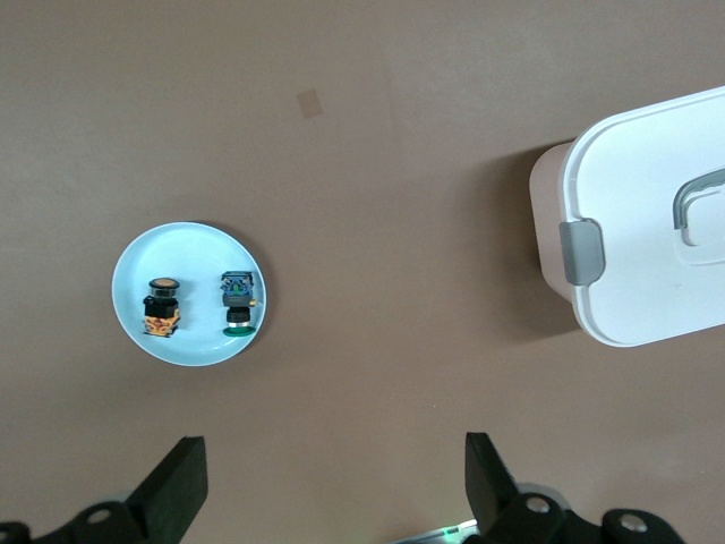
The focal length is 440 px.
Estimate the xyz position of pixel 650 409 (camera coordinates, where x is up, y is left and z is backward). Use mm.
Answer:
(-199, -427, -653)

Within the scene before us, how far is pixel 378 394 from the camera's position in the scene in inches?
24.11

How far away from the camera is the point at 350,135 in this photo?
0.532 metres

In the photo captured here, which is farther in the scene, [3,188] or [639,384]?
[639,384]

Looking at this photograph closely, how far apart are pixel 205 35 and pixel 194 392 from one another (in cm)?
44.4

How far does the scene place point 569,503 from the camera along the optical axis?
2.220ft

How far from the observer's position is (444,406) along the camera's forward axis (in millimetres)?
624

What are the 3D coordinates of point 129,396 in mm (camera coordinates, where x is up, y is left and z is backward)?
(-160, 317, -585)

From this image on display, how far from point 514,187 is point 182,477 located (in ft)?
1.727

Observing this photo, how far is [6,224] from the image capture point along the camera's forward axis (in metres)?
0.525

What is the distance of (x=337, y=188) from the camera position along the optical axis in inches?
21.47

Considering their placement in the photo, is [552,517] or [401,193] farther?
[401,193]

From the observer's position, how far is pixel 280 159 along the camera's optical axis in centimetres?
53.2

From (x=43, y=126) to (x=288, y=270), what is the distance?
325 millimetres

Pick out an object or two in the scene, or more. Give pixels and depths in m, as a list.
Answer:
- grey clasp (583,253): 0.436 m

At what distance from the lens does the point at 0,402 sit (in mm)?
573

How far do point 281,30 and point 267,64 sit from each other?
0.040m

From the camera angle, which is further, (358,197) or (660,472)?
(660,472)
